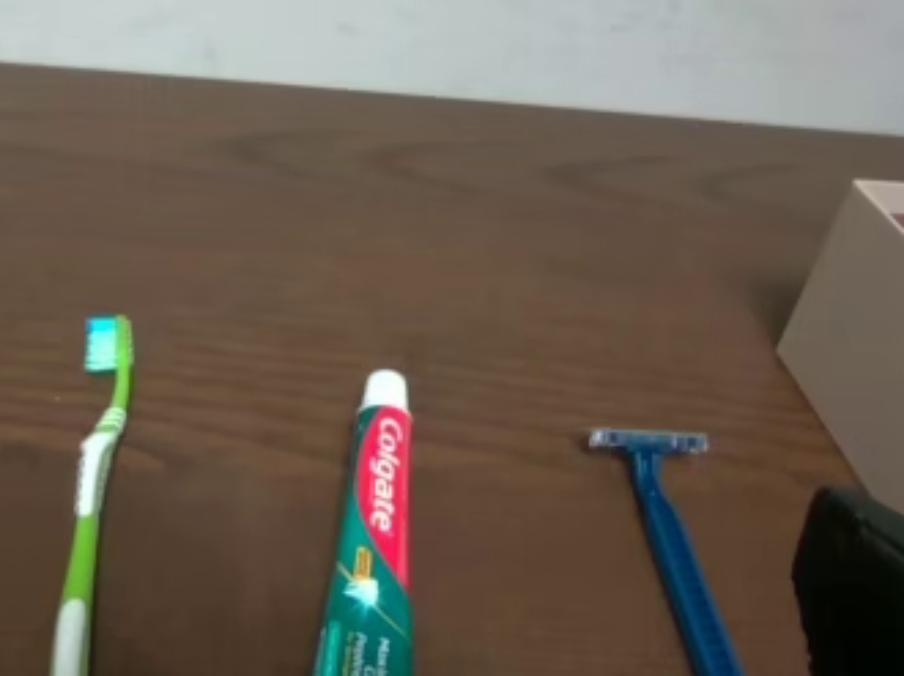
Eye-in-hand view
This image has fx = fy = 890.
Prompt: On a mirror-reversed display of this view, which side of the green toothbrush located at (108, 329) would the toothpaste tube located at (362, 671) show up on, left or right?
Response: Left.

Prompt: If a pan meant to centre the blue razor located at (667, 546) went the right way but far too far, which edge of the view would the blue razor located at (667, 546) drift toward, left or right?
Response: Left.

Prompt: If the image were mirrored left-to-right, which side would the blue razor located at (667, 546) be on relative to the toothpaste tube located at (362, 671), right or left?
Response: Left.

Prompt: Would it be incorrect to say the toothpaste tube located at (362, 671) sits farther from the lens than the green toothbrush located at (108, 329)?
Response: Yes.

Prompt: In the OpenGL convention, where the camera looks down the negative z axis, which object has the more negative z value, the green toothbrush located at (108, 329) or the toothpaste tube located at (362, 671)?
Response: The green toothbrush.

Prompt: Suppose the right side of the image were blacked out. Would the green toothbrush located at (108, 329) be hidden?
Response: No.

